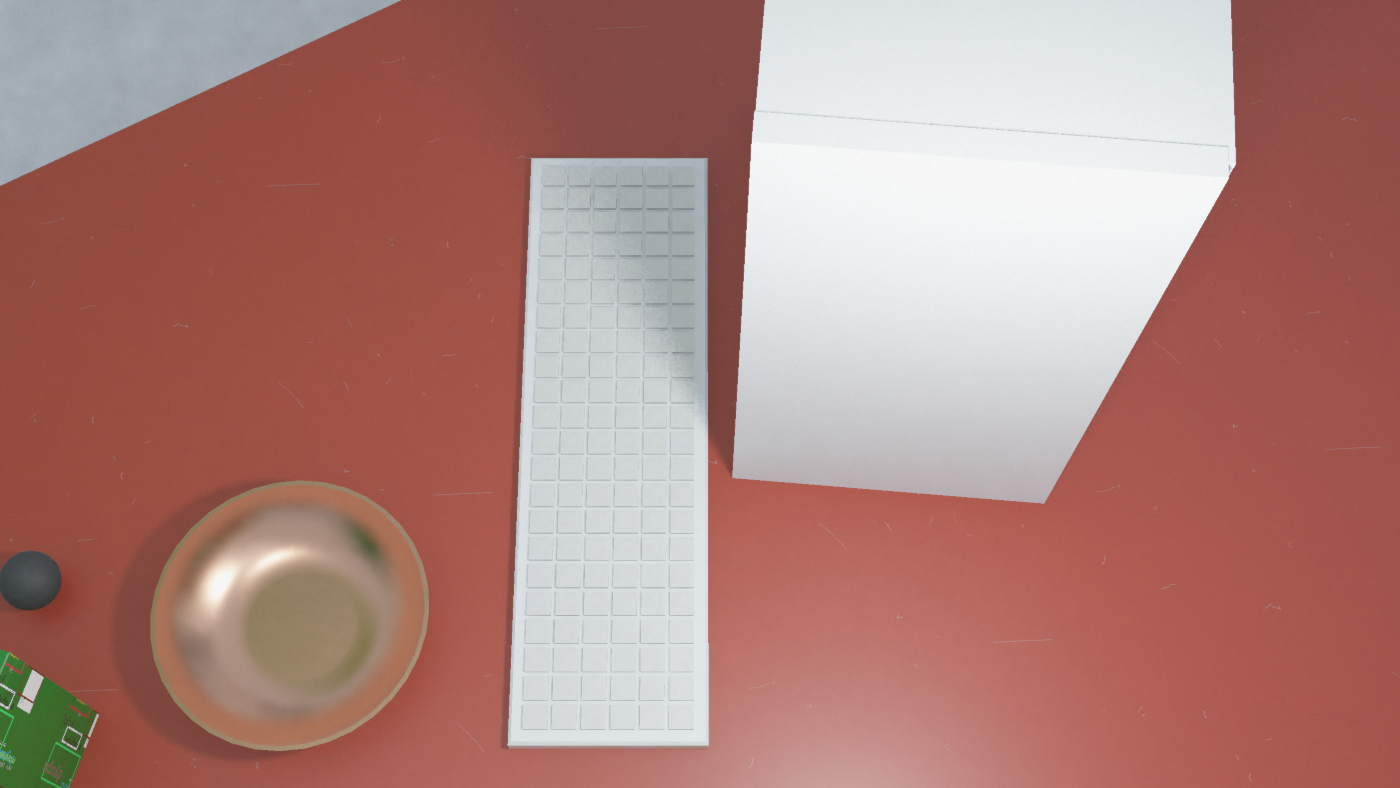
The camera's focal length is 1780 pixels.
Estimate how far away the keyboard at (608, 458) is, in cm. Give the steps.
True size ≈ 43.1 cm
Edge pixels: (608, 158), (608, 747)
Size in the image = 747 - 158 = 589 px
Depth = focal length * true size / size in the image = 1780 * 43.1 / 589 = 130.3 cm
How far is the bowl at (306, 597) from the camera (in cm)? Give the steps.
True size ≈ 18.0 cm
Edge pixels: (188, 716), (390, 515)
Size in the image = sqrt((390 - 188)^2 + (716 - 515)^2) = 285 px
Depth = focal length * true size / size in the image = 1780 * 18.0 / 285 = 112.4 cm
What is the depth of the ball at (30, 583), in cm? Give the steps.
True size ≈ 3.9 cm
Edge pixels: (30, 610), (31, 551)
Size in the image = sqrt((31 - 30)^2 + (610 - 551)^2) = 59 px
Depth = focal length * true size / size in the image = 1780 * 3.9 / 59 = 117.7 cm
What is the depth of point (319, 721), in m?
1.157
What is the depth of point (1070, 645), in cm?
119.4
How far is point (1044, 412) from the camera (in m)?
1.080
